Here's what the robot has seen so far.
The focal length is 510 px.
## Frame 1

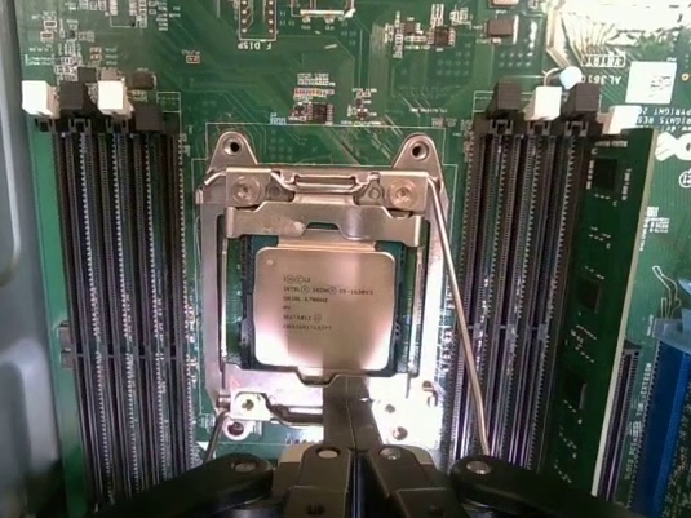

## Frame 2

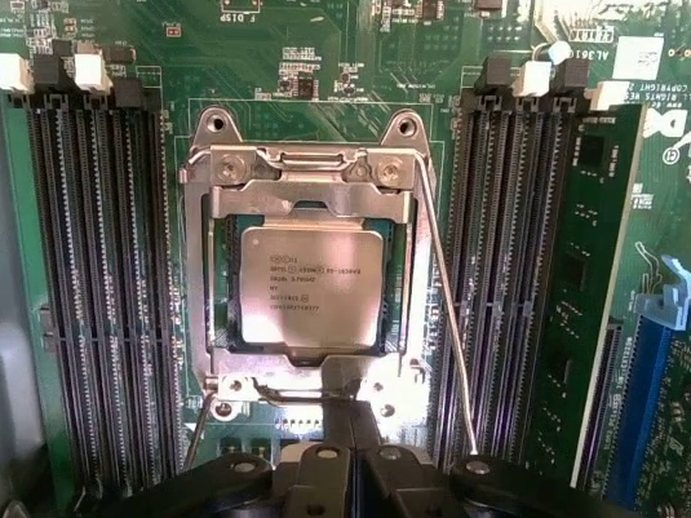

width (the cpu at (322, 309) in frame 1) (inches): 1.7
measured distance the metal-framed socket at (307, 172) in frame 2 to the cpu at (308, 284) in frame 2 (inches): 1.4
